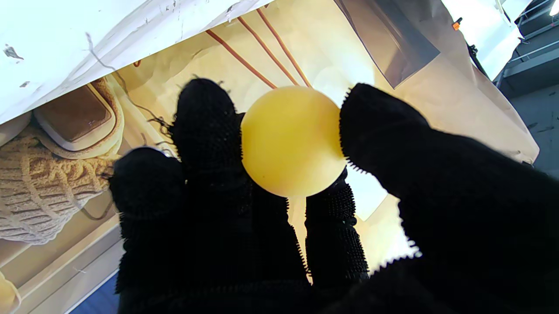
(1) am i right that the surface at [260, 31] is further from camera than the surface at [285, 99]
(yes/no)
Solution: Yes
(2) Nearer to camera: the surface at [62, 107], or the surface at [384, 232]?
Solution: The surface at [62, 107]
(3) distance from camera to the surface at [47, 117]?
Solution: Roughly 402 mm
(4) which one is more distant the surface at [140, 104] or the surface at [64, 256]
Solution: The surface at [140, 104]
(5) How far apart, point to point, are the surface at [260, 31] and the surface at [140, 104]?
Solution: Roughly 337 mm
